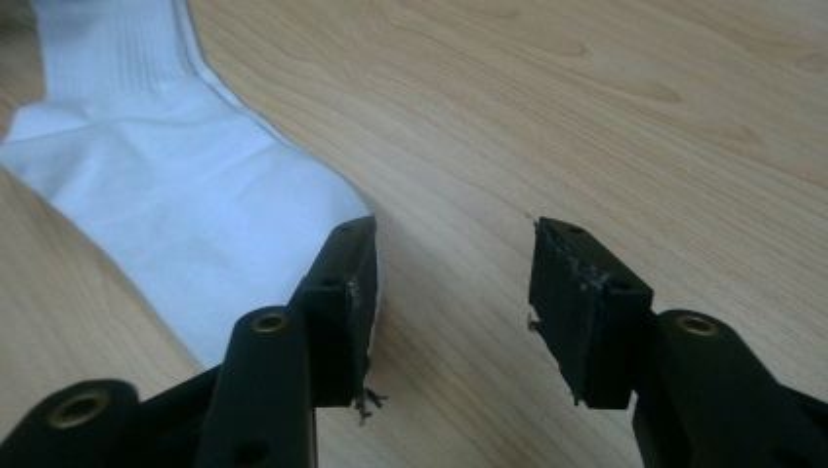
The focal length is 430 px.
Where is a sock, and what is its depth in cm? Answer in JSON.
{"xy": [211, 207], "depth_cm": 18.5}
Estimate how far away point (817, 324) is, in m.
0.156
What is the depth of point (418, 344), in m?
0.160
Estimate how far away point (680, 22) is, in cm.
22.2
